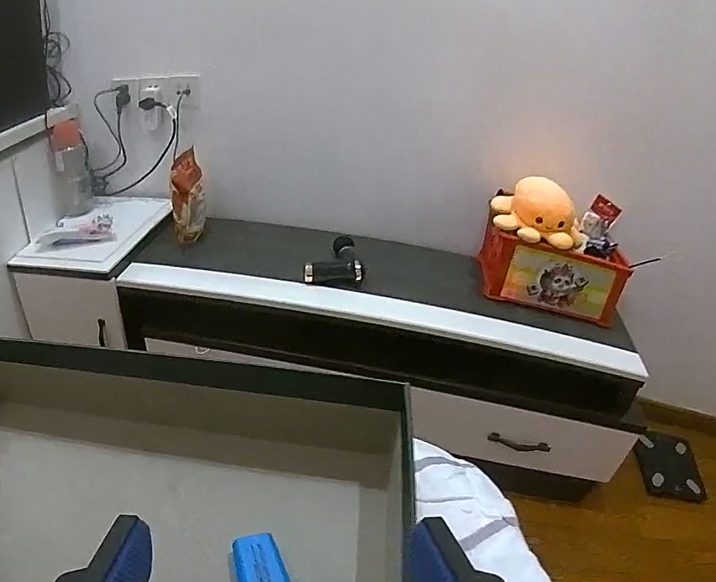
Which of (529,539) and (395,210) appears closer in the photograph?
(529,539)

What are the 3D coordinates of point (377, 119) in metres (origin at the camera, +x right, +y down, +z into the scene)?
(0.057, -0.413, 1.165)

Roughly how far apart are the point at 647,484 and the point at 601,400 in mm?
433

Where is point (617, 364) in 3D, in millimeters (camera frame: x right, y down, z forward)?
(564, 128, 983)

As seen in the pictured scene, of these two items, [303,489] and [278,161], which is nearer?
[303,489]

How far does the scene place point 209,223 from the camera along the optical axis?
1.27 m

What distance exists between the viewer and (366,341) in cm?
103.7

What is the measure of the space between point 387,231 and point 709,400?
1.24 meters

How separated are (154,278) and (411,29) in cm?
80.8

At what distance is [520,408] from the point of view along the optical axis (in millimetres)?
1027

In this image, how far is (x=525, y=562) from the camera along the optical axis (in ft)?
0.77

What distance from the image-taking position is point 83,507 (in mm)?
221

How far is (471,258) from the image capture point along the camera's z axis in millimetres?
1284

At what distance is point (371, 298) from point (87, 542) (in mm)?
861

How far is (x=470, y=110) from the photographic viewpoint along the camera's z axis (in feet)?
3.71

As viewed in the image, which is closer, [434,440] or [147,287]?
[147,287]

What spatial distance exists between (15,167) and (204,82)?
501 mm

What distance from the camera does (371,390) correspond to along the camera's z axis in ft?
0.86

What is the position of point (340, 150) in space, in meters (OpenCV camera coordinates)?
(-0.033, -0.347, 1.209)

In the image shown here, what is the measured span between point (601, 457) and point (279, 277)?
0.86m

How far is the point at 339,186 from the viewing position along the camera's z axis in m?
1.25
